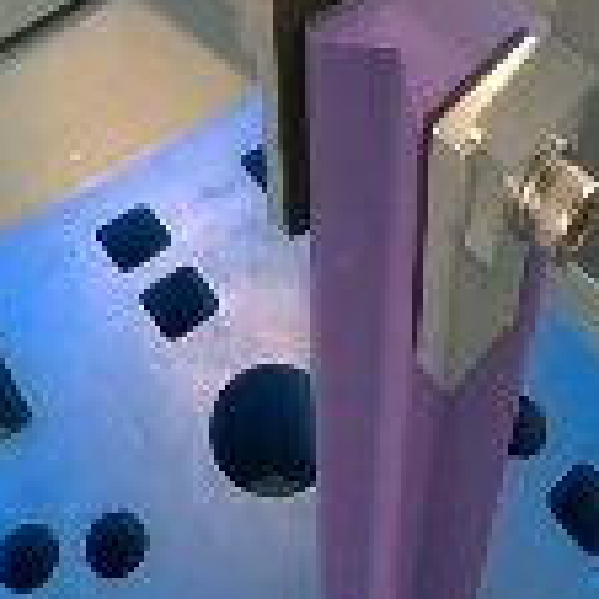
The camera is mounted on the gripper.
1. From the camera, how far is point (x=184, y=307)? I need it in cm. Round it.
Close to 32 centimetres.
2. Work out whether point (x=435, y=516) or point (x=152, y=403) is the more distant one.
The more distant is point (x=152, y=403).
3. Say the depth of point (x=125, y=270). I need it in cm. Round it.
Close to 34 centimetres.
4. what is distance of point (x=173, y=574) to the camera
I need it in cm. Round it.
I'd estimate 24 centimetres.
